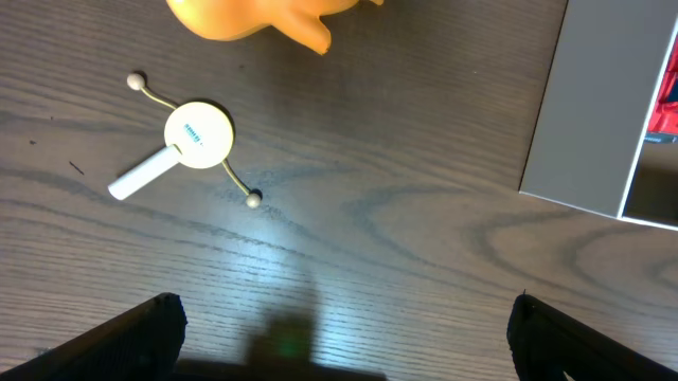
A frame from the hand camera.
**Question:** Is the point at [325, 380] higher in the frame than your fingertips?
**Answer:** no

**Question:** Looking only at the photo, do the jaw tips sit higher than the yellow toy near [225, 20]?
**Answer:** no

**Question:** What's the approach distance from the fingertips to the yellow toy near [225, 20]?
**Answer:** 16.4 cm

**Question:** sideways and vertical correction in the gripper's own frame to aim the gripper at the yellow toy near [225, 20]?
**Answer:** 7.1 cm left and 7.4 cm up

